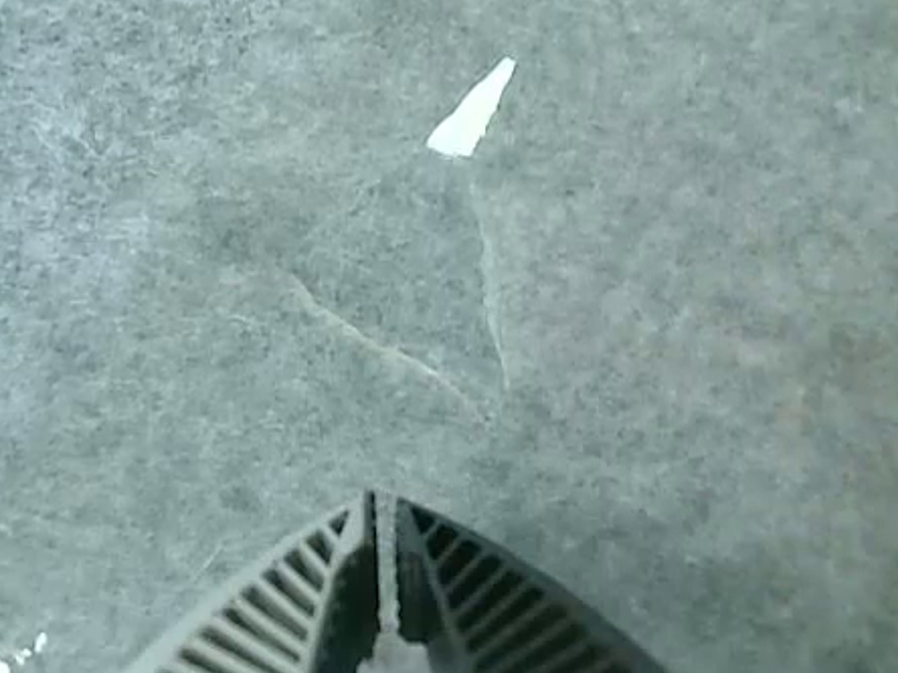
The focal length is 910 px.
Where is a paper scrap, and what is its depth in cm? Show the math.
Location: (474, 108)
Endpoints: (441, 155), (515, 72)
Span in pixels = √((515 − 441)² + (155 − 72)²) = 111 px
Real span ≈ 2.3 cm
Distance = focal length × real span ÷ span in pixels = 910 × 2.3 ÷ 111 = 18.9 cm
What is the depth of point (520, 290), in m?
0.17
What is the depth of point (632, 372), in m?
0.16
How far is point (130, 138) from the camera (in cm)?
18.0
